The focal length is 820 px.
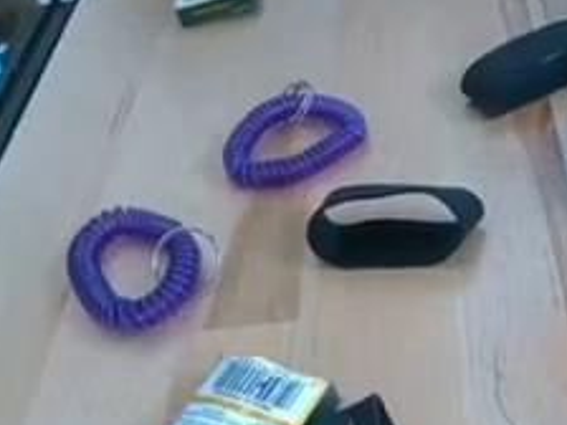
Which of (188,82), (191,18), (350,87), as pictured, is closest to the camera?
(350,87)

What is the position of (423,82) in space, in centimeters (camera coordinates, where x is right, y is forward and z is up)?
(5.9, 34.5, 5.4)

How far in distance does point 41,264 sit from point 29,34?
180 mm

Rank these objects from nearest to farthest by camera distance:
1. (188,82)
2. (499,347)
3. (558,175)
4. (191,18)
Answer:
(499,347) → (558,175) → (188,82) → (191,18)

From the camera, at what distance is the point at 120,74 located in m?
0.41

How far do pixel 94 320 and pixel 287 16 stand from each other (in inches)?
7.46

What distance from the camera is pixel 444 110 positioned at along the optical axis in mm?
328

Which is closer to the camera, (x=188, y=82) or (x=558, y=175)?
(x=558, y=175)

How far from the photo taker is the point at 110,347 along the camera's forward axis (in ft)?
0.91

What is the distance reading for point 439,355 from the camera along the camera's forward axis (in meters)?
0.24

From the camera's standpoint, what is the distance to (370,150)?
320 mm

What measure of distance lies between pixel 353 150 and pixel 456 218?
73mm

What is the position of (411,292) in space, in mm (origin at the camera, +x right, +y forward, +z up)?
(41, 261, -25)

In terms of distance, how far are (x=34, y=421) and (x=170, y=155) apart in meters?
0.12

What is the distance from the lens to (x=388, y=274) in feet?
0.89

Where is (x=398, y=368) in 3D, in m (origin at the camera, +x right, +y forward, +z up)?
(0.034, 0.240, -0.046)

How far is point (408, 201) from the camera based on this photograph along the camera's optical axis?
0.27 m

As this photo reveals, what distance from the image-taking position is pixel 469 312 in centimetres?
24.8

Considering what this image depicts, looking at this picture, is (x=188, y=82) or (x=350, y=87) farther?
(x=188, y=82)

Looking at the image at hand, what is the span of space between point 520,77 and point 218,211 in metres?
0.12

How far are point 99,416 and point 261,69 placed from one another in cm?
18.1

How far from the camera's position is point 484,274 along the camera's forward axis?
0.26 metres

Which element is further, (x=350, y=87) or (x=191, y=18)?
(x=191, y=18)
